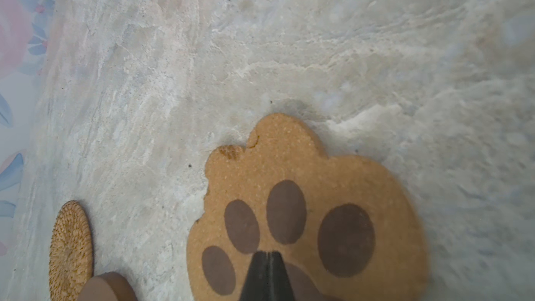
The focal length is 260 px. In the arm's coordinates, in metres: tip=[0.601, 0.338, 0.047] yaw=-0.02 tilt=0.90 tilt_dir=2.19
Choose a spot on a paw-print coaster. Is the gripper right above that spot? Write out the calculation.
Paw-print coaster: pixel (315, 208)
Going straight down, the gripper lands at: (287, 255)
Error right in the image ≈ 0.014 m
Error up in the image ≈ 0.018 m
Image right, in the arm's axes = (cos(yaw), sin(yaw)) = (cos(-0.02), sin(-0.02)) = (1.000, -0.020)
Image up, in the arm's axes = (-sin(yaw), cos(yaw)) = (0.020, 1.000)
Move = error right * image right + error up * image up = 0.014 * (1.000, -0.020) + 0.018 * (0.020, 1.000) = (0.014, 0.018) m
Target = tip + move = (0.601, 0.338) + (0.014, 0.018) = (0.615, 0.356) m
Length of the move = sqrt(0.014^2 + 0.018^2) = 0.023 m
Lined up (within 0.02 m)? 0.023 >= 0.02, so no
